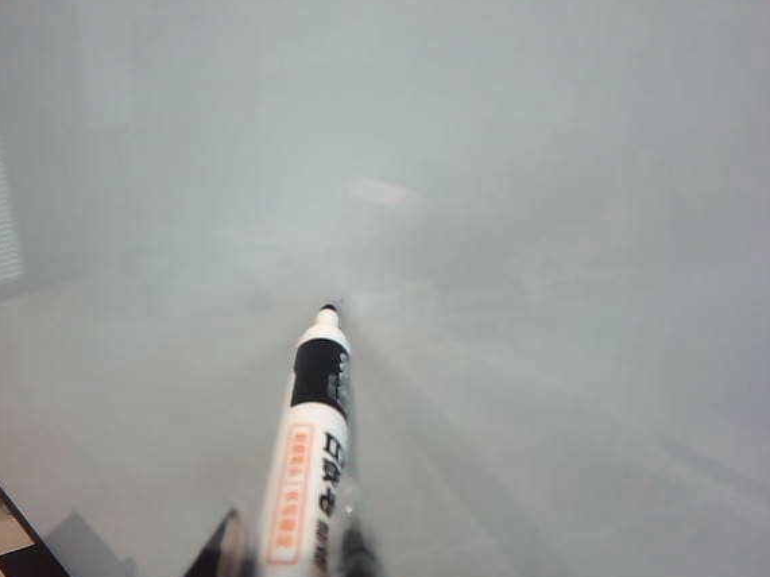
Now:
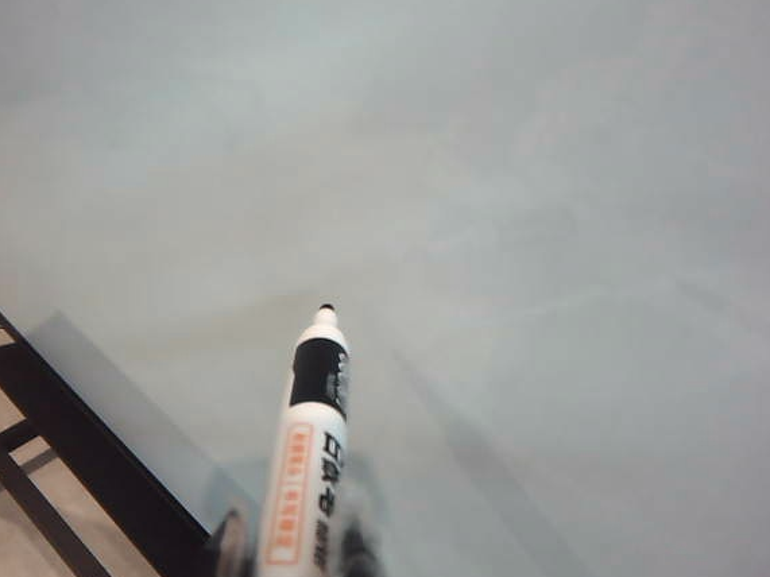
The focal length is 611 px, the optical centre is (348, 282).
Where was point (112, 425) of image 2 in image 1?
out of view
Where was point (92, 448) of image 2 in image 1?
out of view
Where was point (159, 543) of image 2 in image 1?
out of view
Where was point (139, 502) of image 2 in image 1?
out of view
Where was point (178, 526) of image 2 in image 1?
out of view
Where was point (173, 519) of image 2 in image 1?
out of view
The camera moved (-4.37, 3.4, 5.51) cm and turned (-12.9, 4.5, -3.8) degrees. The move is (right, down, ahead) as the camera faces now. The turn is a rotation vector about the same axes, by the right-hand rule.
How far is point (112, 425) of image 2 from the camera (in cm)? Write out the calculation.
Match in image 1: out of view, so can't triangulate
Depth by eye ≈ 47.1 cm
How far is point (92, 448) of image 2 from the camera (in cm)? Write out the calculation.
Match in image 1: out of view, so can't triangulate
Depth by eye ≈ 45.2 cm
